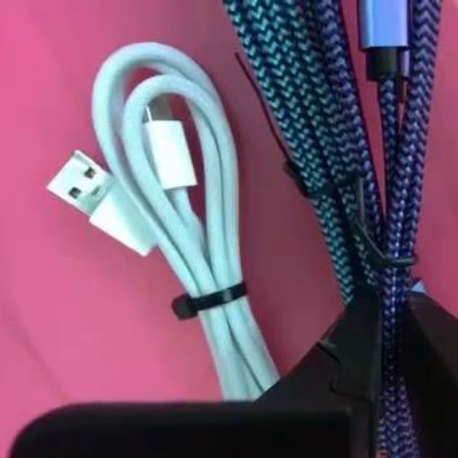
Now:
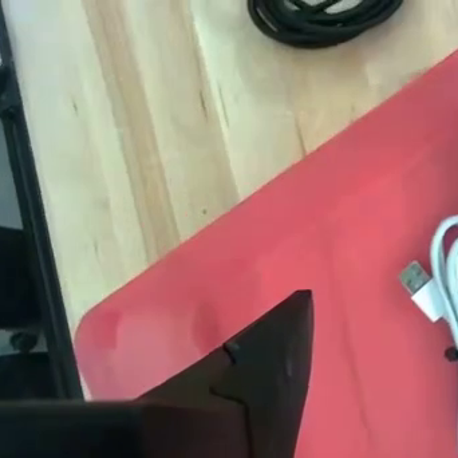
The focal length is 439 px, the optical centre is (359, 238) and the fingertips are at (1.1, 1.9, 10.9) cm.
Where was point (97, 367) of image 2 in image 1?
out of view
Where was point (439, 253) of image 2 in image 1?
[113, 126]
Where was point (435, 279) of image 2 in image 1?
[118, 179]
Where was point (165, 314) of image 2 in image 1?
out of view
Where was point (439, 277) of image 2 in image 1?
[124, 175]
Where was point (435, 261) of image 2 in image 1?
[109, 144]
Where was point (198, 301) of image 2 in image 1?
out of view
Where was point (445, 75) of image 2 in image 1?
out of view
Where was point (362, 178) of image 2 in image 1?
out of view
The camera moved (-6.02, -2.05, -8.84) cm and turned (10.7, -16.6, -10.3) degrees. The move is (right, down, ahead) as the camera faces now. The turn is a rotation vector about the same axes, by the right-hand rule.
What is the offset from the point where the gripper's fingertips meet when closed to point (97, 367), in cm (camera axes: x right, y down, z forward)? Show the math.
Match in image 1: out of view, so can't triangulate
Estimated depth ≈ 20.3 cm
Right of the camera ≈ -12.3 cm
Down from the camera ≈ 6.1 cm
Offset = (right, down, depth) - fingertips = (-12.3, 6.1, 20.3) - (1.1, 1.9, 10.9) = (-13.4, 4.2, 9.4) cm
If I closed now, would that point be between the fingertips? no
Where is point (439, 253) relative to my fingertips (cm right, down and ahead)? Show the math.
Match in image 1: (113, 126)
Lens distortion: small
With the camera's turn undone = (113, 126) rotated by (-10.7, 16.6, 10.3) degrees = (278, 191)
Parallax in x = 278 - 439 = -161 px
Pixels from centre = 278 - 359 = -81 px
Depth = (focal length × move right - pixels from centre × move ahead) / parallax = (439 × (-6.02) - (-81) × (-8.84)) / (-161) = (-2642.78 - 716.04) / (-161) = -3358.82 / (-161) = 20.9 cm
Right of the camera = (x - centre x) × depth / focal length = (439 - 359) × 20.9 / 439 = 3.8 cm
Down from the camera = (y - centre y) × depth / focal length = (253 - 238) × 20.9 / 439 = 0.7 cm
Offset = (right, down, depth) - fingertips = (3.8, 0.7, 20.9) - (1.1, 1.9, 10.9) = (2.7, -1.2, 10.0) cm
If I closed now, would that point be between the fingertips? no
